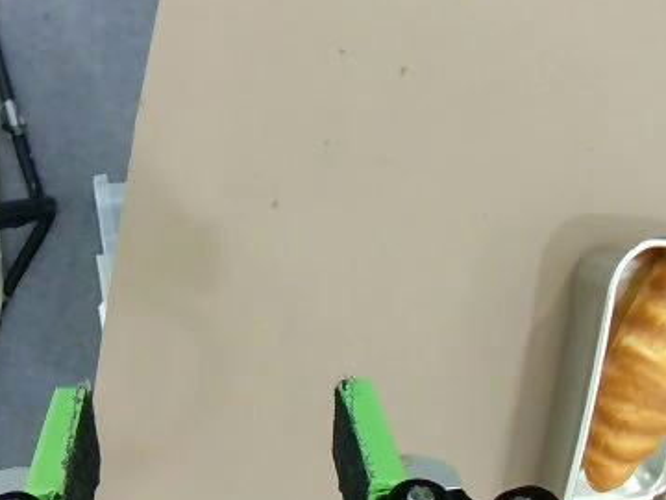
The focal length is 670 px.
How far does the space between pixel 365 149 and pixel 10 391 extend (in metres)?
1.195

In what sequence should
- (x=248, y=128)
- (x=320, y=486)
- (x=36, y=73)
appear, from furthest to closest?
1. (x=36, y=73)
2. (x=320, y=486)
3. (x=248, y=128)

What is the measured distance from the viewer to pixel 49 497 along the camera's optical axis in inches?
3.86

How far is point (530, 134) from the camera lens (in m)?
0.352

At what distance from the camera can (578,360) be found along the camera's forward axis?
0.351 m

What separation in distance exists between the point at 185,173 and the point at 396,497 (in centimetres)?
25.1

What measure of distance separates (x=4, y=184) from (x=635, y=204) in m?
1.167

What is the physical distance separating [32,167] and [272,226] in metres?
0.998

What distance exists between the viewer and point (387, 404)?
0.358m

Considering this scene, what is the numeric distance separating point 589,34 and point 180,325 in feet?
0.908

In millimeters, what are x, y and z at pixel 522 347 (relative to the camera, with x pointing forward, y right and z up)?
(366, 107, -54)

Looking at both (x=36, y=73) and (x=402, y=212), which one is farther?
(x=36, y=73)

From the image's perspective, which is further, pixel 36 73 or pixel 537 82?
pixel 36 73

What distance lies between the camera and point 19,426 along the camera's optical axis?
1270 mm

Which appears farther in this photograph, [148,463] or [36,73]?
[36,73]

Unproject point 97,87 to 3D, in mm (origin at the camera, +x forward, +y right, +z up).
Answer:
(1196, -444, 310)

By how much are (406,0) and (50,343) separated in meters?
1.143

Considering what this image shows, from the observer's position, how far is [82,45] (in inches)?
46.59

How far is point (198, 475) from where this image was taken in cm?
34.7

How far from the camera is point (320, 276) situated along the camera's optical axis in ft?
1.128

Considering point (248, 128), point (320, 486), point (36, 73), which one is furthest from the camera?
point (36, 73)

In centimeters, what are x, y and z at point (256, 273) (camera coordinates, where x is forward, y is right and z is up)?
(33.9, -3.9, -1.2)

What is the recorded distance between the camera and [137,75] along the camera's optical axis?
119.9 cm
